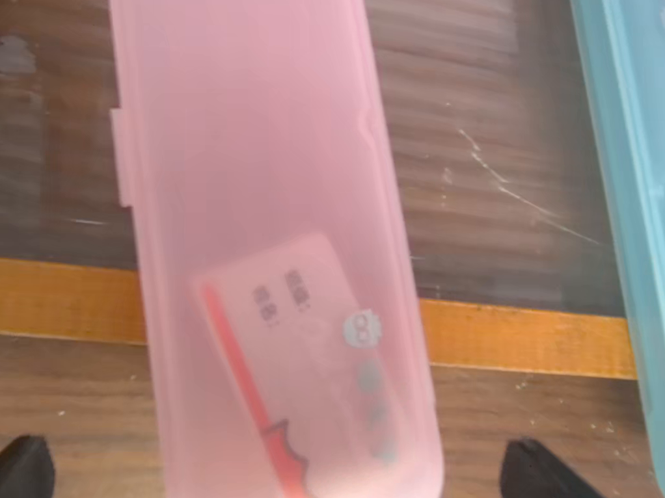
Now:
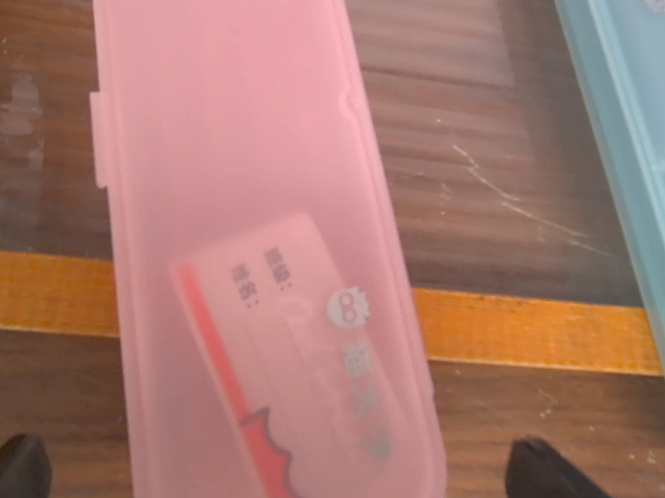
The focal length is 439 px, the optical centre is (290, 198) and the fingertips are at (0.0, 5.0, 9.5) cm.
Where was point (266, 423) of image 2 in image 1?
[285, 434]
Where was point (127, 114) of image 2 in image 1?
[149, 132]
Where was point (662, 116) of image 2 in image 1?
[663, 134]
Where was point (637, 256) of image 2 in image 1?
[624, 267]
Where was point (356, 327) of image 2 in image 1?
[369, 347]
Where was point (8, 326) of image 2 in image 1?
[34, 334]
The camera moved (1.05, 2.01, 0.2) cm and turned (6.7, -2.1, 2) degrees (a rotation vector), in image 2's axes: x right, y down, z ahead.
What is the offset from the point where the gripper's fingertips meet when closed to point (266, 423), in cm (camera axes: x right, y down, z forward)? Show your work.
Match in image 1: (285, 434)
Lens distortion: small
Corrected for the turn = (285, 434) rotated by (-6.7, 2.1, -2) degrees = (311, 505)
Shift in y = 505 - 423 = 82 px
Pixels from centre = 505 - 198 = 307 px
Depth = (focal length × move down - pixels from centre × move ahead) / shift = (439 × 2.01 - 307 × 0.2) / 82 = (882.39 - 61.4) / 82 = 820.99 / 82 = 10.0 cm
Right of the camera ≈ -0.5 cm
Down from the camera ≈ 4.8 cm
Offset = (right, down, depth) - fingertips = (-0.5, 4.8, 10.0) - (0.0, 5.0, 9.5) = (-0.5, -0.2, 0.5) cm
Between the fingers? maybe
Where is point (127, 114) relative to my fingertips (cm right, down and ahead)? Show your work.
Match in image 1: (149, 132)
Lens distortion: small
Corrected for the turn = (149, 132) rotated by (-6.7, 2.1, -2) degrees = (167, 189)
Shift in y = 189 - 114 = 75 px
Pixels from centre = 189 - 198 = -9 px
Depth = (focal length × move down - pixels from centre × move ahead) / shift = (439 × 2.01 - (-9) × 0.2) / 75 = (882.39 - (-1.8)) / 75 = 884.19 / 75 = 11.8 cm
Right of the camera ≈ -4.4 cm
Down from the camera ≈ -2.1 cm
Offset = (right, down, depth) - fingertips = (-4.4, -2.1, 11.8) - (0.0, 5.0, 9.5) = (-4.4, -7.1, 2.3) cm
Between the fingers? no
